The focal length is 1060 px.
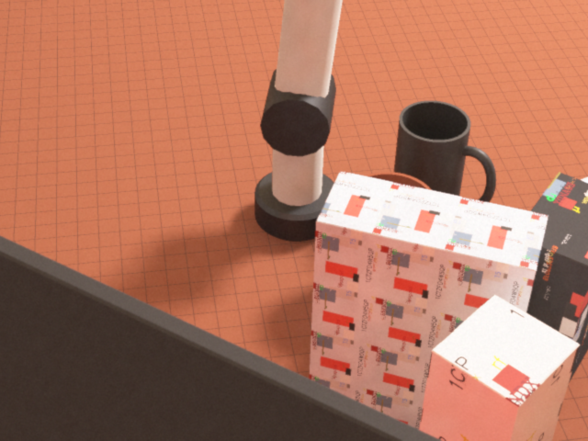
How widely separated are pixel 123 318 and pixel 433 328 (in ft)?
1.539

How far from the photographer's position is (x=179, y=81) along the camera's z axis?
126.7 cm

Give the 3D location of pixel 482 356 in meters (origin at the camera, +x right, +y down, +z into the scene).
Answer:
(0.120, 0.086, 0.678)

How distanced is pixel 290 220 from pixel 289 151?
0.078m

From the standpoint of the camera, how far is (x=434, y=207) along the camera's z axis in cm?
78.2

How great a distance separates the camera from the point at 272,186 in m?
1.058

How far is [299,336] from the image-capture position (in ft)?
3.146

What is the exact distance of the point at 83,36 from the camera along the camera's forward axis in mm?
1340

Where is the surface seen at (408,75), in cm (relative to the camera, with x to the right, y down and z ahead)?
(13.8, -17.5, 128.6)

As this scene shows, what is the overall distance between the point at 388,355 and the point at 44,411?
17.24 inches

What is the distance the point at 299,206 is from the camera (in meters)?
1.043

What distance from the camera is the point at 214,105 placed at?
1.231m

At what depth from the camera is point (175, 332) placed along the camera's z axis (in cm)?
35.2

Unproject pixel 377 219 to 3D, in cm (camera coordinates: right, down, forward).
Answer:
(6.0, -0.1, 77.0)

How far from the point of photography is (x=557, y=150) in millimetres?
1178
